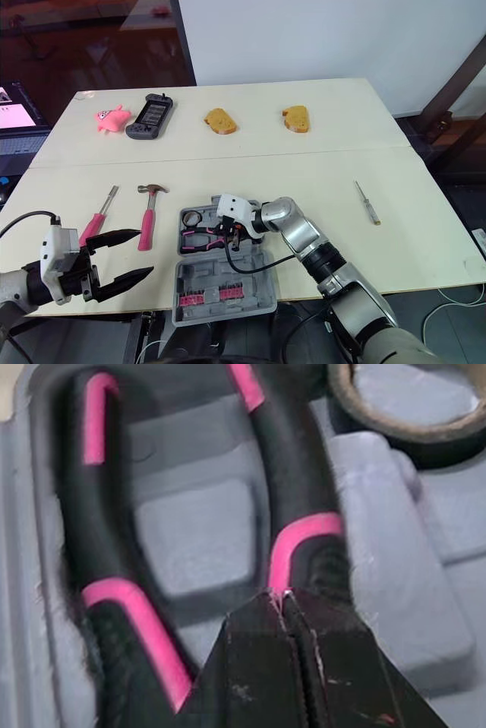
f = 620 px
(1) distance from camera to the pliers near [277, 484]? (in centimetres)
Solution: 12.5
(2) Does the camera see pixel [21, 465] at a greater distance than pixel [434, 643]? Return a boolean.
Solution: True
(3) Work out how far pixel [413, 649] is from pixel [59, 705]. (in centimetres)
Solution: 6.5
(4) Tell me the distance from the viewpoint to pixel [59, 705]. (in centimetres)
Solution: 11.0
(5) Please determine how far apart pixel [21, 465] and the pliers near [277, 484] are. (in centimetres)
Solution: 5.6
